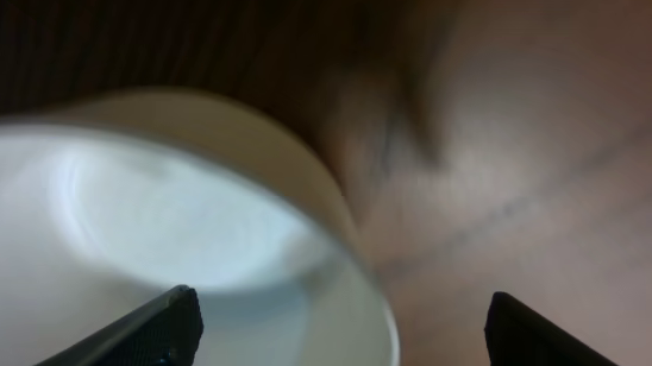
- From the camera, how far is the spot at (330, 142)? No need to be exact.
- approx. 4 inches
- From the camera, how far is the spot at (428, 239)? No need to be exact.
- approx. 5 inches
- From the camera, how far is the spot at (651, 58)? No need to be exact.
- approx. 4 inches
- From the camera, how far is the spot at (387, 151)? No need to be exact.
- approx. 4 inches
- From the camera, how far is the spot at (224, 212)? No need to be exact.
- approx. 5 inches
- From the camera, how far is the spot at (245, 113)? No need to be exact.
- approx. 4 inches
